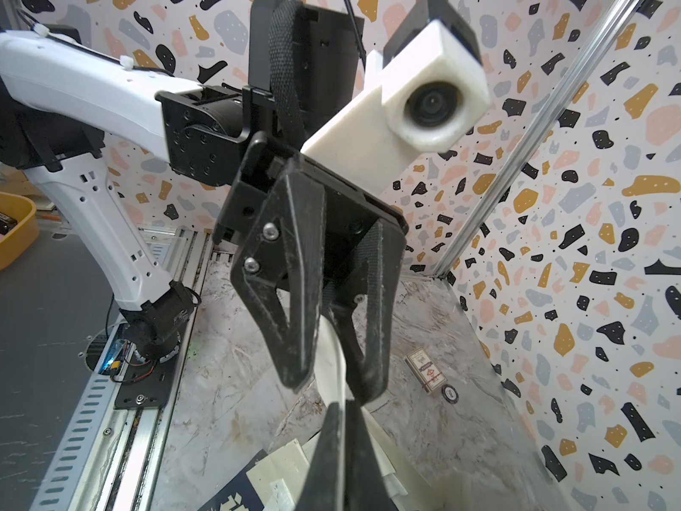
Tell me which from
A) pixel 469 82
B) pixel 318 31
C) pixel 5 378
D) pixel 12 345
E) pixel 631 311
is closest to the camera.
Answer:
pixel 469 82

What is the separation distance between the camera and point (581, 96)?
0.617 m

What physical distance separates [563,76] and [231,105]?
0.753m

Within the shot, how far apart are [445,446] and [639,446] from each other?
0.317m

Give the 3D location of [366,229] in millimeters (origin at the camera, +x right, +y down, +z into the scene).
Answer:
(14, -13, 156)

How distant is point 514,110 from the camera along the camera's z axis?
2.194 ft

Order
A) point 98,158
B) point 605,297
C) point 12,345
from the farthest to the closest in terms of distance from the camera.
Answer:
point 605,297
point 12,345
point 98,158

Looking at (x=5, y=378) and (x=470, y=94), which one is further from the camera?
(x=5, y=378)

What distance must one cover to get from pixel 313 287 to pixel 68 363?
0.576m

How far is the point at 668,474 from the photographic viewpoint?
44.7cm

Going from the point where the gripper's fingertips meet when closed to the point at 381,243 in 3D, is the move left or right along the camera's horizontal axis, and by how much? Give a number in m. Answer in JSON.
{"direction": "right", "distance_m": 0.019}

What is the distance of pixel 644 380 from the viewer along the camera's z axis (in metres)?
0.483

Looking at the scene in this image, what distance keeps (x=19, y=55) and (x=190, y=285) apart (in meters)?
0.452

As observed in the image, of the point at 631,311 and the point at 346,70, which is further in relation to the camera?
the point at 631,311

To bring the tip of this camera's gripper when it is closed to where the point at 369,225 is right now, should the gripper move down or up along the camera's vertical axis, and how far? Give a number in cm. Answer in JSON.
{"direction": "up", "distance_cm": 6.6}

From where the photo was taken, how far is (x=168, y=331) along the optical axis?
0.440 meters

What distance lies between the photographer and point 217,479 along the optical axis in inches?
16.74

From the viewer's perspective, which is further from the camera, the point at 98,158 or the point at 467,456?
the point at 467,456

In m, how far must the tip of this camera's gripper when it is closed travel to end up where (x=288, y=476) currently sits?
0.208

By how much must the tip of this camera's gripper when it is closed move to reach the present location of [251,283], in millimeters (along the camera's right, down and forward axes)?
(-45, -37, 45)

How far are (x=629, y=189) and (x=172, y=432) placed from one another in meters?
0.887

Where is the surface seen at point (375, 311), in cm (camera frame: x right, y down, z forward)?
(1.6, 2.4, 12.9)

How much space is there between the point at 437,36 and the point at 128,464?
572 mm

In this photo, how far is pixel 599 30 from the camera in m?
0.567

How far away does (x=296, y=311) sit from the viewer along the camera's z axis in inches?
4.32

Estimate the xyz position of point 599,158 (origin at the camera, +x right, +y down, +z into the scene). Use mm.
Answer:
(530, -185, 575)

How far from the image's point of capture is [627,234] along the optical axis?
52.3 centimetres
